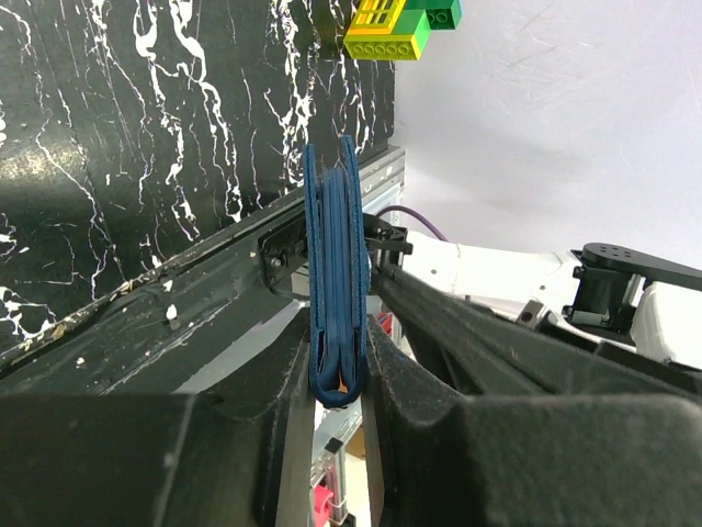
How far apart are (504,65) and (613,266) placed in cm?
35.4

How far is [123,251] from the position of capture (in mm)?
359

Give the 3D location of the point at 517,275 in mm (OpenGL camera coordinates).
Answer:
(192, -9, -472)

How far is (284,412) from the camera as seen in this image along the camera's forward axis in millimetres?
64

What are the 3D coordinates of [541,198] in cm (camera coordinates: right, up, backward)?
(31.6, 11.0, -68.0)

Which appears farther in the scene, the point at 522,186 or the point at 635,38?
the point at 522,186

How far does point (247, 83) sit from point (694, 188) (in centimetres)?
59.0

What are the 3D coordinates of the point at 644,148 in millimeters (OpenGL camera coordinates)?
(407, 160, -573)

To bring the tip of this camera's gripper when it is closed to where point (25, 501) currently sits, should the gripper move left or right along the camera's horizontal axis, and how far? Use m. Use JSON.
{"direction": "left", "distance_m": 0.020}

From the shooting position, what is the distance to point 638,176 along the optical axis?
0.594 m

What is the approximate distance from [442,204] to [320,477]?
0.574 meters

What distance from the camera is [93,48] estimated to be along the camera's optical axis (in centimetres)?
29.9

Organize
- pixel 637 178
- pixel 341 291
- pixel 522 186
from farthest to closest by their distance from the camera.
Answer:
pixel 522 186, pixel 637 178, pixel 341 291

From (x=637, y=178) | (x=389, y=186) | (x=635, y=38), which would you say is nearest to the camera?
(x=635, y=38)

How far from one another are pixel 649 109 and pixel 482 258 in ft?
1.040

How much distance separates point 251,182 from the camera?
0.470 meters

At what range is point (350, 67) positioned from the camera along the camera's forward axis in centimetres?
57.5

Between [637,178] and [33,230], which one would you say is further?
[637,178]

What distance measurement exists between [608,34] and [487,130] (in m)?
0.191

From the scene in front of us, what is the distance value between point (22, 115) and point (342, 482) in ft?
2.791

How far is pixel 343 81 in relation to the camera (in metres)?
0.570

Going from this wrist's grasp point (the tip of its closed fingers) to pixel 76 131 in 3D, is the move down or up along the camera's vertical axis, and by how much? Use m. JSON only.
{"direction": "up", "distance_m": 0.115}

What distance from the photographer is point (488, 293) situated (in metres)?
0.480

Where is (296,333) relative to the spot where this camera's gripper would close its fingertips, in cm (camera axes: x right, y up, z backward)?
(-1.1, 0.0, 3.4)

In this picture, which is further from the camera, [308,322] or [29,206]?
[29,206]

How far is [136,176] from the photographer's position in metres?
0.351

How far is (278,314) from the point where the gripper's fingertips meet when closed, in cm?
44.1
